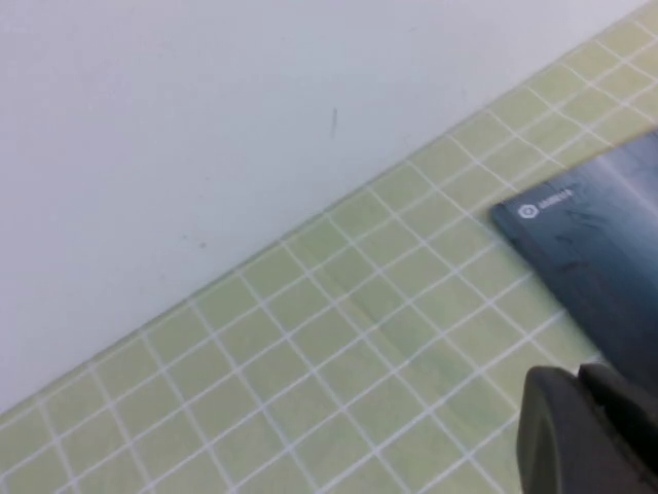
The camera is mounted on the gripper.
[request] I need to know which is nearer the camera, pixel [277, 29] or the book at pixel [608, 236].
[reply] pixel [277, 29]
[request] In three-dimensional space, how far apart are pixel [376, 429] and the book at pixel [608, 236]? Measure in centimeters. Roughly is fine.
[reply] 25
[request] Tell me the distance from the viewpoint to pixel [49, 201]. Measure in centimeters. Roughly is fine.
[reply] 42
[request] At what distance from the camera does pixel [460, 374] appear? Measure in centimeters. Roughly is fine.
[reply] 47
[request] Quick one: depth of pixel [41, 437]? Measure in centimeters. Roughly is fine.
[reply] 51
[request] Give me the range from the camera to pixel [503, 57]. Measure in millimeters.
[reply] 589
